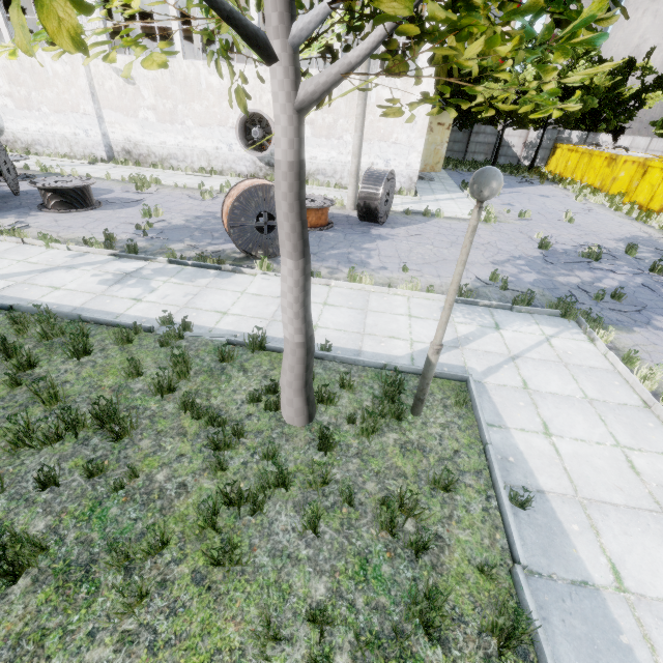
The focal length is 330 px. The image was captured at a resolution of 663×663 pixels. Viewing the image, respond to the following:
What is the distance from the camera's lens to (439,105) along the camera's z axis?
2.90 metres

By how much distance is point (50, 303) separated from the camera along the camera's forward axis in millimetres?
7051

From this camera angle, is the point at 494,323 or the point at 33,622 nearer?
the point at 33,622

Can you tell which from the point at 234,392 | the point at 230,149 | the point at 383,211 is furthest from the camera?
the point at 230,149

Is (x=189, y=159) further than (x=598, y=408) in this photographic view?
Yes

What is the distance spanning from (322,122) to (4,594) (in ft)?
65.9

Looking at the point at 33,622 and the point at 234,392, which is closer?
the point at 33,622

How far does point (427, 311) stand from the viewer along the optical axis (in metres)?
7.92

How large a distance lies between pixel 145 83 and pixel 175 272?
53.4 ft

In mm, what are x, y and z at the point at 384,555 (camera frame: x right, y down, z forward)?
(560, 2355, 3480)

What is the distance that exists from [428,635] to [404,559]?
62 centimetres

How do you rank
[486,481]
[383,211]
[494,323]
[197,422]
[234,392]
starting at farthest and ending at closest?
1. [383,211]
2. [494,323]
3. [234,392]
4. [197,422]
5. [486,481]

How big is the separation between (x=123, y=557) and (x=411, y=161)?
64.6 feet

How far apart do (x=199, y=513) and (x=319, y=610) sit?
1.55 meters

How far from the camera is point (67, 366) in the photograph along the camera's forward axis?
550 centimetres

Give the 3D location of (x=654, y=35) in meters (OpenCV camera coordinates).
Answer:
(72.03, -66.02, 74.00)

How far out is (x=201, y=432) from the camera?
460 cm

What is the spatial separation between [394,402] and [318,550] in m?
2.42

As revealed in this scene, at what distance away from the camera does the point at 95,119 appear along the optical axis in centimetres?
1939

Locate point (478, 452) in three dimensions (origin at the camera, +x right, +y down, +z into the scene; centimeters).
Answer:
(206, 169, 465)

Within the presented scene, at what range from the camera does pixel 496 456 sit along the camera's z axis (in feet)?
15.1

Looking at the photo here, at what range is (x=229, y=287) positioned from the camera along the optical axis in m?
8.21

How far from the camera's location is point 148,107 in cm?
1859
